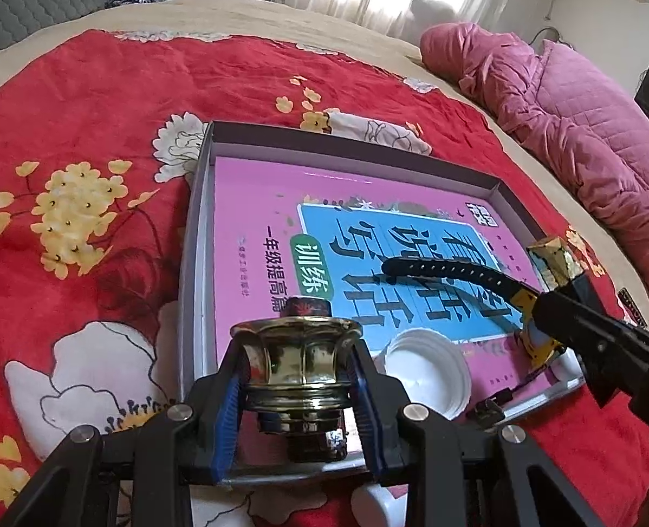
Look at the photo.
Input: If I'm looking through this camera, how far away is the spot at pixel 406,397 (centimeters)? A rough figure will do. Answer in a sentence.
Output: The camera is separated from the spot at pixel 406,397 by 9 cm.
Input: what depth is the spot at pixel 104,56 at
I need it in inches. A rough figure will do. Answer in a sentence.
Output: Looking through the camera, the spot at pixel 104,56 is about 13 in away.
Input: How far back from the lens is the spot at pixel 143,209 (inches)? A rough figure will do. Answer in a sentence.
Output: In this image, the depth of the spot at pixel 143,209 is roughly 7 in.
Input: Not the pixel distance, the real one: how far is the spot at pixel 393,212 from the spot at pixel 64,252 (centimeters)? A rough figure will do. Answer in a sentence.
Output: The actual distance between the spot at pixel 393,212 and the spot at pixel 64,252 is close to 23 cm.
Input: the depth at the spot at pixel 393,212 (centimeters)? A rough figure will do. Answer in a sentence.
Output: Relative to the camera, the spot at pixel 393,212 sits at a depth of 26 cm.
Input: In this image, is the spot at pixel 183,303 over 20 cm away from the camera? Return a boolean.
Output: false
